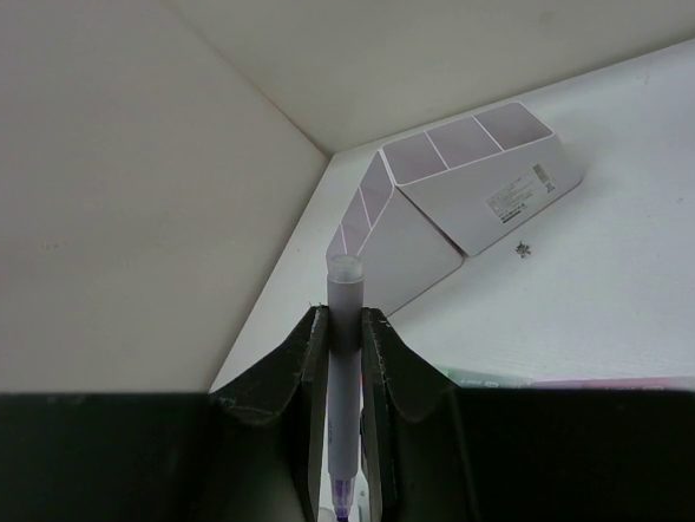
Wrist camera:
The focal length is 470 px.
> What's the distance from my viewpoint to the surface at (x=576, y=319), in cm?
39.6 cm.
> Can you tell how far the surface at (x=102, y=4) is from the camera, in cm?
67.5 cm.
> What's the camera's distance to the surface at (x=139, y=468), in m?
0.031 m.
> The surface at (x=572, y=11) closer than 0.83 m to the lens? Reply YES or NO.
YES.
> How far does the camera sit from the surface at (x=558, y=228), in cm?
46.1 cm.
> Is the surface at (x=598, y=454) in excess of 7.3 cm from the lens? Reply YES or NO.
NO.
